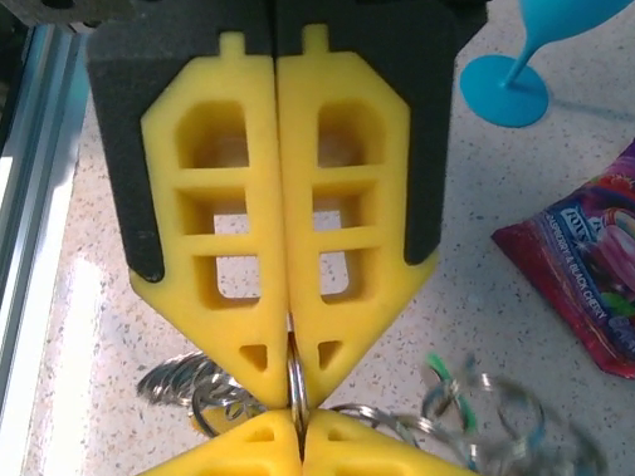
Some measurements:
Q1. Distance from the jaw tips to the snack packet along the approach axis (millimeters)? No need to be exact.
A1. 221

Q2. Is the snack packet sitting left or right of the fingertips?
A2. right

